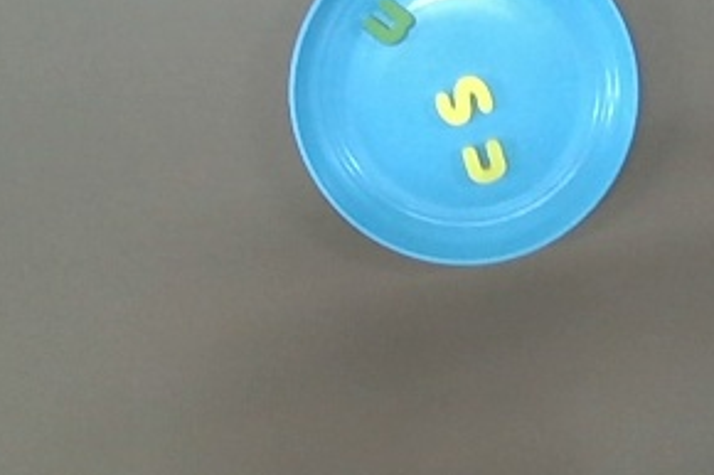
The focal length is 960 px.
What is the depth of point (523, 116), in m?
0.560
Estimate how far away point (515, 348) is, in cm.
59.3
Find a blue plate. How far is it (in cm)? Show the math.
Pixel: (466, 70)
Opposite edges: (291, 92), (636, 92)
Size in the image = 636 − 291 = 345 px
Actual size ≈ 19.5 cm
Distance = focal length × actual size ÷ size in the image = 960 × 19.5 ÷ 345 = 54.3 cm
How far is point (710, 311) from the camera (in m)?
0.589
